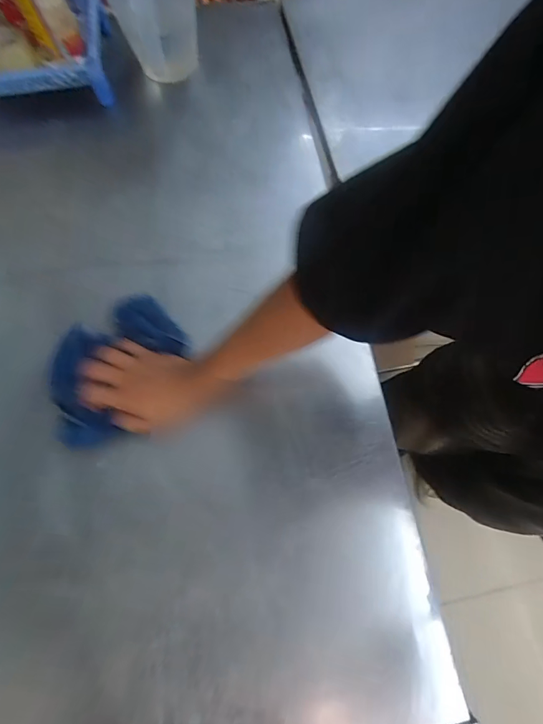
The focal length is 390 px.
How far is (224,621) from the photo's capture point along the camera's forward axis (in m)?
0.450

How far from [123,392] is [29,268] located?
0.251 m

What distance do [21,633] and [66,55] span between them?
2.778 feet

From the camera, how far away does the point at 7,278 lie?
557mm

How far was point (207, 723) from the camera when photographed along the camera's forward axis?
16.67 inches

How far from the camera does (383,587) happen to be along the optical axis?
46.8 centimetres

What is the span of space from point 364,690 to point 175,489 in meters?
0.289

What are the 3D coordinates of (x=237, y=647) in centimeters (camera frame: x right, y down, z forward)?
(-3.4, 29.8, 44.2)

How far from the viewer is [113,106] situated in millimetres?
665

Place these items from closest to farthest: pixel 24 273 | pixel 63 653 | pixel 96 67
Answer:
pixel 63 653
pixel 24 273
pixel 96 67

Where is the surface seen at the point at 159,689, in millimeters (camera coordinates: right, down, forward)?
(-112, 327, 430)

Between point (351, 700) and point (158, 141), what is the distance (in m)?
0.806

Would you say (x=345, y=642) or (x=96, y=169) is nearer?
(x=345, y=642)

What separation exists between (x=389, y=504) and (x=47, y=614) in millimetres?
398

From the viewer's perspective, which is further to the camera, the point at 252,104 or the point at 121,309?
the point at 252,104

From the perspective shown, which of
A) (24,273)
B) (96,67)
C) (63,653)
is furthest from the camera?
(96,67)

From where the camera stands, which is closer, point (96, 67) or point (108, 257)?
point (108, 257)

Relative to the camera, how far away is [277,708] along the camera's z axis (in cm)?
42.6

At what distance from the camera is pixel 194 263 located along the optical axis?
56.4 centimetres

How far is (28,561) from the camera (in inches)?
18.71

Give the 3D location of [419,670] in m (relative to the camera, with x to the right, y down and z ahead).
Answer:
(0.156, 0.322, 0.433)

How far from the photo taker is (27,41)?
0.641 meters

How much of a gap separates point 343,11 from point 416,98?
22.6 centimetres
